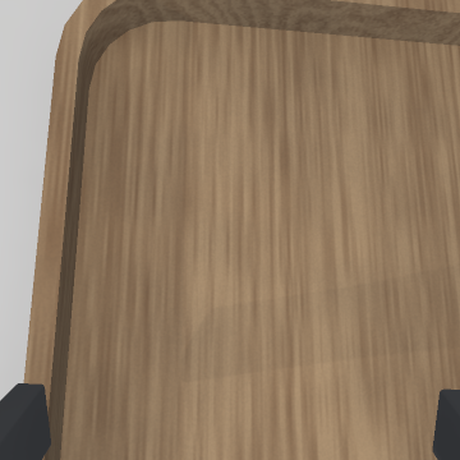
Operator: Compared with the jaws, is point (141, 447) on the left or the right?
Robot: left
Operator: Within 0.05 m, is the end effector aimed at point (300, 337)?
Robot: yes
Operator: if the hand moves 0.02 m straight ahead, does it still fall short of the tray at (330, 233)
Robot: yes
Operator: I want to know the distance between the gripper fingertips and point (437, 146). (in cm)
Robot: about 11.3 cm
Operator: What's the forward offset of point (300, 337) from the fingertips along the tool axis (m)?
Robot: about 0.034 m
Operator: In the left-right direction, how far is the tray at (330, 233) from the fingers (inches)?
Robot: right: 1.1 in
